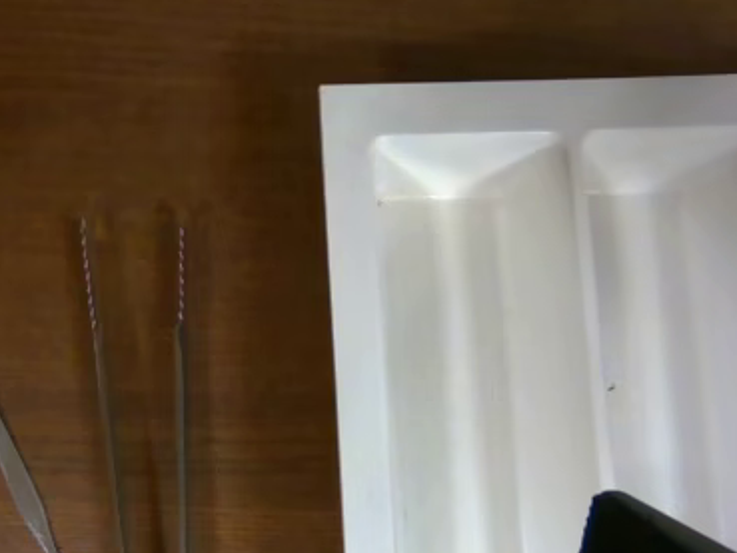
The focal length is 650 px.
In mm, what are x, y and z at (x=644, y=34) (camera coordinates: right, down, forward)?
(125, -111, 320)

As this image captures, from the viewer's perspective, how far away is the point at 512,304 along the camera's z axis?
28.3 centimetres

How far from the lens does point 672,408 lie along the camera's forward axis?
0.292 m

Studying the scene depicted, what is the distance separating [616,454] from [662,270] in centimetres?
8.2

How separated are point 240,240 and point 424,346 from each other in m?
0.090

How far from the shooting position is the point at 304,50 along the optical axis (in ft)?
0.963

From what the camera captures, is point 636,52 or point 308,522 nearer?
point 308,522

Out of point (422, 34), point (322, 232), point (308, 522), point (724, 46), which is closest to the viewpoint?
point (308, 522)

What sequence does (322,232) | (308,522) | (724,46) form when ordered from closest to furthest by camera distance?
(308,522), (322,232), (724,46)

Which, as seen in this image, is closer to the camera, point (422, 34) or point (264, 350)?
point (264, 350)

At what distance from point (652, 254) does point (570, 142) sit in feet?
0.269

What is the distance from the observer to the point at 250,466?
260 millimetres

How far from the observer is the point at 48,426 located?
249 millimetres

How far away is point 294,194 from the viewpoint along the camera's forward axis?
282mm

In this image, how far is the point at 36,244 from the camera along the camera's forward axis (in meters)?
0.260

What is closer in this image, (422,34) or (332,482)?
(332,482)

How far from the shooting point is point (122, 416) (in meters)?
0.255

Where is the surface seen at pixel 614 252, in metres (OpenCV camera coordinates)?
(0.105, -0.010, 0.299)

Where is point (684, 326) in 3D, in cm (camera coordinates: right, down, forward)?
(13.5, 2.2, 29.9)

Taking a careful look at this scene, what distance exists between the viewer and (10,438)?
246 mm

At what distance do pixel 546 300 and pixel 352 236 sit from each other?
0.084m

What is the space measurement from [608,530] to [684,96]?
0.210 meters

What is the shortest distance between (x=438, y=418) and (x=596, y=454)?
6.4cm
